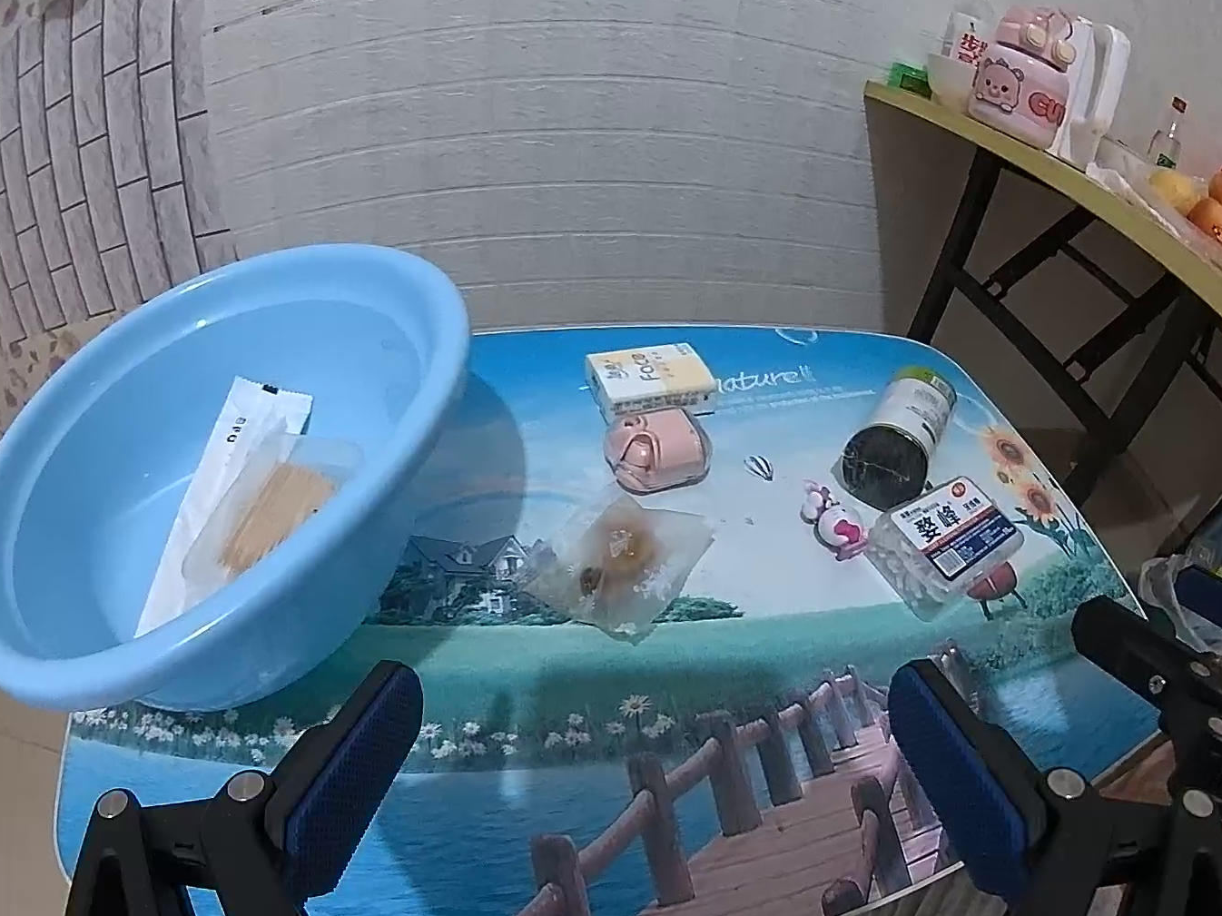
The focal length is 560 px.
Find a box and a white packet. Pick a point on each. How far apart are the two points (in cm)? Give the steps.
Box: pixel (648, 377), depth ≈ 29.8 cm
White packet: pixel (255, 409), depth ≈ 24.9 cm
Gap in the image plane ≈ 21.9 cm
Depth gap = 29.8 - 24.9 = 4.9 cm
Straight-line distance = sqrt(gap in the image plane^2 + depth gap^2) = sqrt(21.9^2 + 4.9^2) = 22.4 cm
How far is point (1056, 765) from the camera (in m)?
0.182
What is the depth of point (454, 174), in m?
0.608
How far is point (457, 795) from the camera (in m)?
0.163
